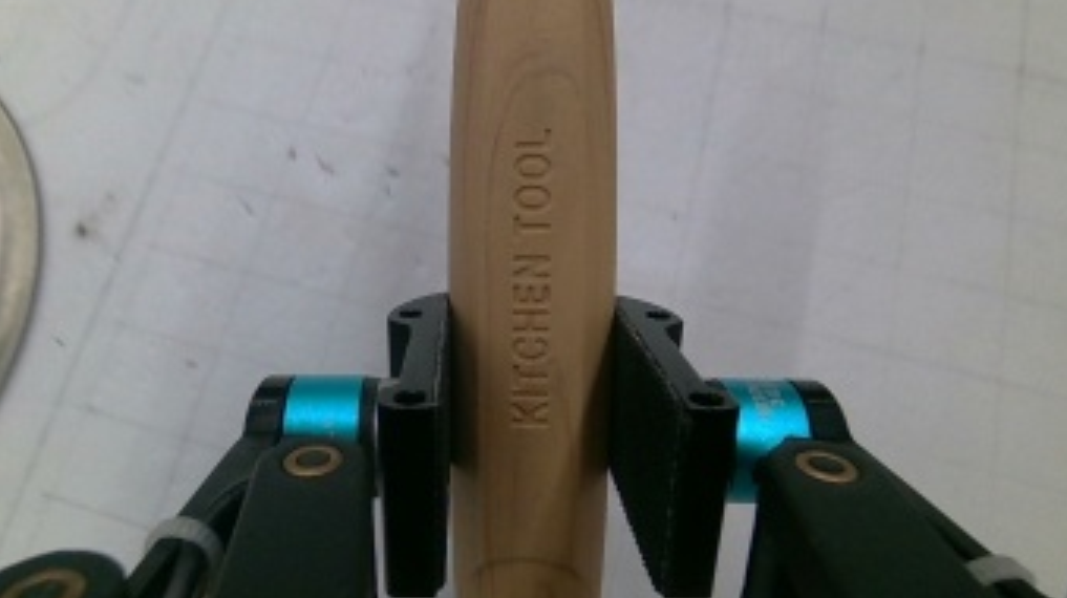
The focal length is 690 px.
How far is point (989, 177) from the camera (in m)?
0.16
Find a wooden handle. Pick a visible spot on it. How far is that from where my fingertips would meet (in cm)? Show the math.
Where the fingertips would meet: pixel (521, 366), depth ≈ 11.4 cm
Wooden handle: pixel (533, 67), depth ≈ 8.4 cm
Ahead = object depth - fingertip depth = 8.4 - 11.4 = -3.0 cm
Right of the fingertips ≈ -0.1 cm
Down from the fingertips ≈ -3.9 cm
Straight-line distance = sqrt(ahead^2 + right^2 + down^2) = sqrt((-3.0)^2 + (-0.1)^2 + (-3.9)^2) = 4.9 cm
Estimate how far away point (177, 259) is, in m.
0.16
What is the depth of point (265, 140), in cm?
16.8
